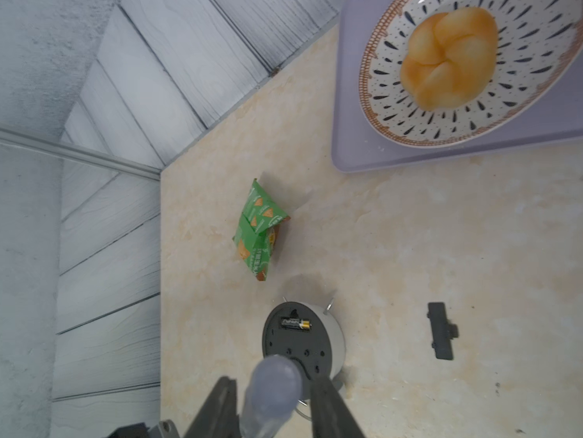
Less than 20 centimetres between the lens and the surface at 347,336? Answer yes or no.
no

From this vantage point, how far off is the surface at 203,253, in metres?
0.600 metres

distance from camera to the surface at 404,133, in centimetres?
32.1 centimetres

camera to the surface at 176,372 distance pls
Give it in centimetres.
61.6 centimetres

